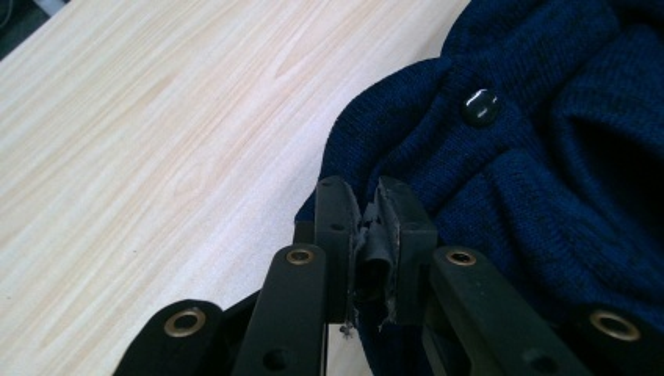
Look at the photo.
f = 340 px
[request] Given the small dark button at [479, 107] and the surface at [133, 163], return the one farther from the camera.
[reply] The surface at [133, 163]
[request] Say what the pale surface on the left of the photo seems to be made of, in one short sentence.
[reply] It seems to be made of light wood or a wood-grain laminate.
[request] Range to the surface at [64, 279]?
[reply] Around 17.3 cm
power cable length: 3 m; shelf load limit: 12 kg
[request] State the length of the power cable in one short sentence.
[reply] The power cable is 3 m long.
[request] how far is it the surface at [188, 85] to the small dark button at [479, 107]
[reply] Around 17.2 cm
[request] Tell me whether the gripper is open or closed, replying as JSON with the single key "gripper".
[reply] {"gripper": "closed"}
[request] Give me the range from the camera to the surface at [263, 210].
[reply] Around 17.1 cm
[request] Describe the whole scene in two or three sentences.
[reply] A black two-fingered gripper reaches in from the bottom of the view toward a dark blue knitted garment with a shiny dark button. The garment lies bunched up on the right, on a pale surface with a wood grain. Some dark fabric is caught between the gripper's fingertips.
